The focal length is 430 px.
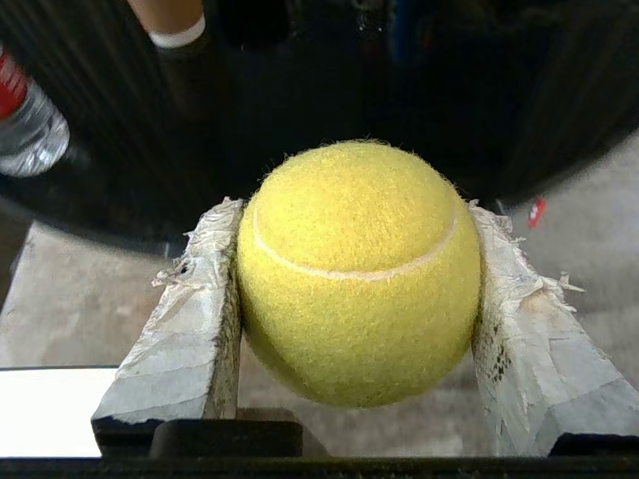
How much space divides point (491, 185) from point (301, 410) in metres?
0.486

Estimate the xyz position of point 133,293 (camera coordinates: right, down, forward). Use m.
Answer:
(-0.338, 0.098, 0.767)

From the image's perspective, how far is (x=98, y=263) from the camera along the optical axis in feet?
2.635

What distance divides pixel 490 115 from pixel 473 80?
42 mm

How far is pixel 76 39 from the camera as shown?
445mm

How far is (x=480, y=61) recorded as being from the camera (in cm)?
38.6

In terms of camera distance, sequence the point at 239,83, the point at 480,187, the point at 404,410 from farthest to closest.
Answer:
the point at 404,410, the point at 239,83, the point at 480,187

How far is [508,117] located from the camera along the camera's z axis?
1.156 feet

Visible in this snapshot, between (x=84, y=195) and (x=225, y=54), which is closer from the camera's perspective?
(x=84, y=195)

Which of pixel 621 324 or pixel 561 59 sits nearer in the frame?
pixel 561 59

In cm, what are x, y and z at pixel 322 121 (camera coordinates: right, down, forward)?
(0.2, -10.0, 36.3)

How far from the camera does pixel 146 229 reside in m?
0.324

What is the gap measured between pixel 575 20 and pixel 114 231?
450 mm

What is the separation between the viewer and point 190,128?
1.215 feet

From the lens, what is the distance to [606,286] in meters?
0.706

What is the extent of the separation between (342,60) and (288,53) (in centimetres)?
5.3

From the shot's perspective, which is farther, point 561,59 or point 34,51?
point 34,51

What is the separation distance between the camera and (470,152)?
33.7 centimetres

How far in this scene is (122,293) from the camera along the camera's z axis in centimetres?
77.1

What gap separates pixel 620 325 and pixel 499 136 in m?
0.516

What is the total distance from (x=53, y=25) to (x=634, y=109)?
572 mm

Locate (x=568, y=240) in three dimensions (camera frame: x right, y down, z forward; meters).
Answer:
(0.435, 0.002, 0.750)

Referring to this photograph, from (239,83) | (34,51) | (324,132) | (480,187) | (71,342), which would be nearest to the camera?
(480,187)
